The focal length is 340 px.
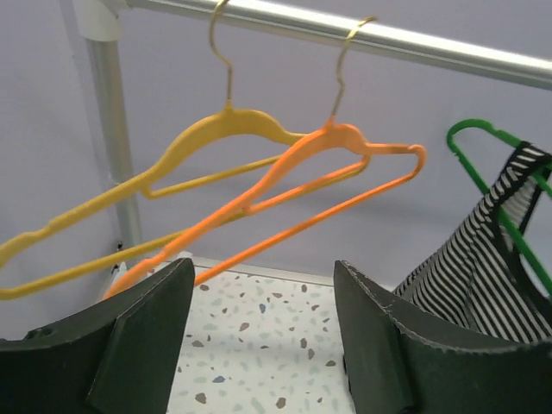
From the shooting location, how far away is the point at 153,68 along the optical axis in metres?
0.454

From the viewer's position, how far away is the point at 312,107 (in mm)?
480

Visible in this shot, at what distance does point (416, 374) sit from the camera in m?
0.063

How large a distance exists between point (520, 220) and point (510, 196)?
0.036m

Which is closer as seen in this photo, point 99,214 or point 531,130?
point 531,130

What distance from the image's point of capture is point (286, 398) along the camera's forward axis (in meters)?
0.556

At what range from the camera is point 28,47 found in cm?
36.6

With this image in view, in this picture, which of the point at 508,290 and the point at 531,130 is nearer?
the point at 508,290

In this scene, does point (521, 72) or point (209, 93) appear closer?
point (521, 72)

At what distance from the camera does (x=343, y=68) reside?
44.2cm

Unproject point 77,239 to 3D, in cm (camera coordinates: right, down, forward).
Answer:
(-33.8, 4.9, 55.2)

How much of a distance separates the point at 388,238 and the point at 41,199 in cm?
57.6

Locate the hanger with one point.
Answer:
[345, 136]

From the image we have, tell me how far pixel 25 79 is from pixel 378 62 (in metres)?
0.419

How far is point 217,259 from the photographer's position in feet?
2.393

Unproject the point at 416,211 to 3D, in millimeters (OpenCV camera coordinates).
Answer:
(245, 4, 609)

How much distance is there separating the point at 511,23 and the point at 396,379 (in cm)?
48.2

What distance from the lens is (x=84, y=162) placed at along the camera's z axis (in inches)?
20.73
